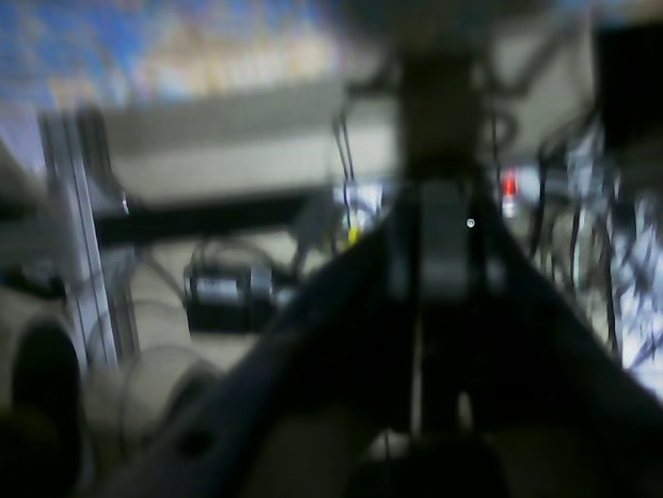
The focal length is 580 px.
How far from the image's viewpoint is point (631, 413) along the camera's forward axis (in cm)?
6.1

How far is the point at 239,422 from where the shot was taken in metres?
0.069

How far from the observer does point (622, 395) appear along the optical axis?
0.064 meters

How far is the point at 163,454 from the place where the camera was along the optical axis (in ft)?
0.217

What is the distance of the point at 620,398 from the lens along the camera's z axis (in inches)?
2.49

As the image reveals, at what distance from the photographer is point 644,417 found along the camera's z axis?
2.38 inches
